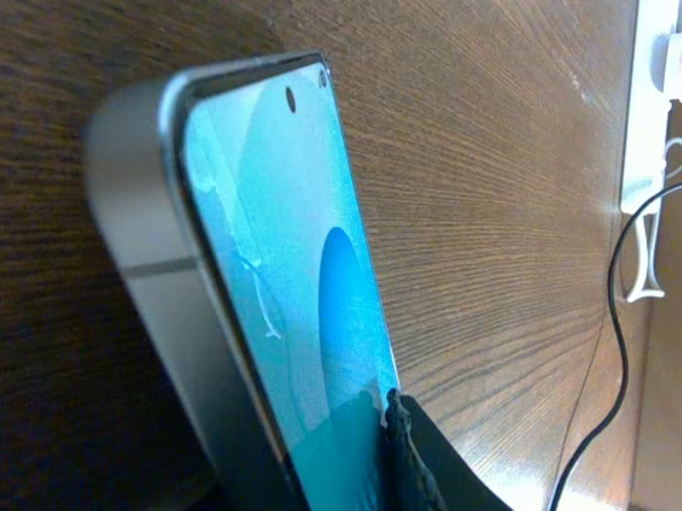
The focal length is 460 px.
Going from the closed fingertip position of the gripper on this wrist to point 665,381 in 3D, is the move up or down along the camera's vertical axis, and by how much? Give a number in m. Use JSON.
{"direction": "down", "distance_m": 0.187}

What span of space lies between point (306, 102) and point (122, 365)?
5.1 centimetres

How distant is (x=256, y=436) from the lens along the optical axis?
5.1 cm

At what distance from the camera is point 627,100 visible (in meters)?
0.400

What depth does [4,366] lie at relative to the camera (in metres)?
0.061

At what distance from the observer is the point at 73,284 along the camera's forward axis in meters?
0.067

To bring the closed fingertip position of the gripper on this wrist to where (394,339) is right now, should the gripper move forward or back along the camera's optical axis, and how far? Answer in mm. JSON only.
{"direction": "forward", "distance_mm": 39}

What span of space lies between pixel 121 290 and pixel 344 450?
0.043 metres

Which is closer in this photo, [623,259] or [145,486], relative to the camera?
[145,486]

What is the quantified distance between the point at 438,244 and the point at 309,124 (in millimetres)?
87

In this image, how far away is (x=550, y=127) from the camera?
0.234 meters

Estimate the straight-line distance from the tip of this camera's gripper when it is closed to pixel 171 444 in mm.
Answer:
34

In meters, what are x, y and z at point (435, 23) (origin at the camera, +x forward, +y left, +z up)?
(0.138, -0.029, 0.070)

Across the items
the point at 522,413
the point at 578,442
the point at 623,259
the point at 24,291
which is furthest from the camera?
the point at 623,259

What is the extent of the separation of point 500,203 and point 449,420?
0.292 ft

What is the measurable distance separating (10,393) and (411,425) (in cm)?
5.9

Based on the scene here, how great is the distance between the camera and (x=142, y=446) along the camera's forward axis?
0.077m

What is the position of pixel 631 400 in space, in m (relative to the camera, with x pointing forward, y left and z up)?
(0.653, -0.423, -0.212)

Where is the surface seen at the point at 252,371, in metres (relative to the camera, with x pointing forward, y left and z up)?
(0.050, 0.009, -0.012)

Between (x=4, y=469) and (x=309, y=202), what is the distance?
5.5cm

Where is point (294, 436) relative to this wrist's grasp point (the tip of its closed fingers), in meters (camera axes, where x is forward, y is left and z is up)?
(-0.038, 0.007, 0.012)

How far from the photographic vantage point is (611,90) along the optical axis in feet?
1.140

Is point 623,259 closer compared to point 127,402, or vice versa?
point 127,402

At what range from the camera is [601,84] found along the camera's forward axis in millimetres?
316

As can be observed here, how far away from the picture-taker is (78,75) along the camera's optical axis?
0.216 ft

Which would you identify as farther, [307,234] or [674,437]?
[674,437]

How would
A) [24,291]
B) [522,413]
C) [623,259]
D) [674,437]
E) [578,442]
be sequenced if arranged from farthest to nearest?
[674,437] > [623,259] > [578,442] > [522,413] > [24,291]
